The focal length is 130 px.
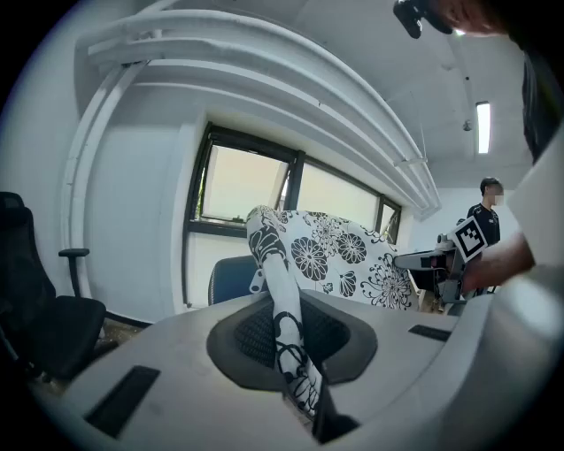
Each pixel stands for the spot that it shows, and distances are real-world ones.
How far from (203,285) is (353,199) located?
1.670 m

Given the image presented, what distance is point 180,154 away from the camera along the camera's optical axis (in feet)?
1.788

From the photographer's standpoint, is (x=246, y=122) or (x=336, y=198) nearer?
(x=246, y=122)

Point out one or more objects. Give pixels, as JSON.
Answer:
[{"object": "fabric", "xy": [288, 339]}]

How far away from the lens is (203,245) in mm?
938

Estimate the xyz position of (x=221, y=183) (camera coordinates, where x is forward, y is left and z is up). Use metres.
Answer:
(1.012, 0.491, 0.344)

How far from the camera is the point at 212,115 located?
70.9cm

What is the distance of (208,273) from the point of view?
0.981 meters

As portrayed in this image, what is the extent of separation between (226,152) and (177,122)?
1.590 ft

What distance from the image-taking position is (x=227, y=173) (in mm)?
1011

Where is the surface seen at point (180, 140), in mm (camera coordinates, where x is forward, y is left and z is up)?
(526, 531, 445)

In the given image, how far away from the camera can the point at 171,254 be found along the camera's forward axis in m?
0.609

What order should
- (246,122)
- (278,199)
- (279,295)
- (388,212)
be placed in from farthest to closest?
(388,212)
(278,199)
(246,122)
(279,295)

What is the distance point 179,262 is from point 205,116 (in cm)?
101.9

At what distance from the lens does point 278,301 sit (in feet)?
0.297

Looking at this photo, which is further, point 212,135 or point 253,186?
point 253,186

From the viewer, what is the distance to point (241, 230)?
3.309 feet

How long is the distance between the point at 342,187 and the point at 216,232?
47.73 inches
